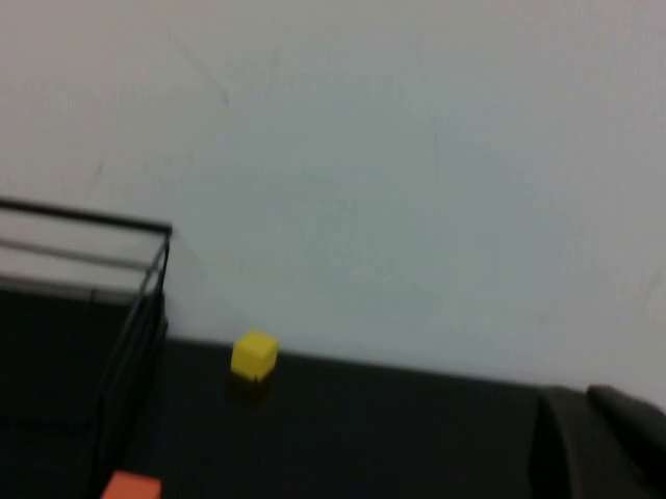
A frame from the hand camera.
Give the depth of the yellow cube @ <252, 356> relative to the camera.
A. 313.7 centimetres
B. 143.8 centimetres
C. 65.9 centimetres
C.

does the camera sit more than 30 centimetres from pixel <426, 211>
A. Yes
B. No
A.

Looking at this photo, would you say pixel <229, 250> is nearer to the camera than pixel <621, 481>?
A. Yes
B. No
B.

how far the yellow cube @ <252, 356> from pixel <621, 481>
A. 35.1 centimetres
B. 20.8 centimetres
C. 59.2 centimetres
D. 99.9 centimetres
C.

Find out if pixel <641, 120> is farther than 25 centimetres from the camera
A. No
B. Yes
B.

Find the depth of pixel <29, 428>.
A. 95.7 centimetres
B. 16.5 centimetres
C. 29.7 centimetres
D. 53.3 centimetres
D.

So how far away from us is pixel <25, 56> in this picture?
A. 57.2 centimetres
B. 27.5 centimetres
A.

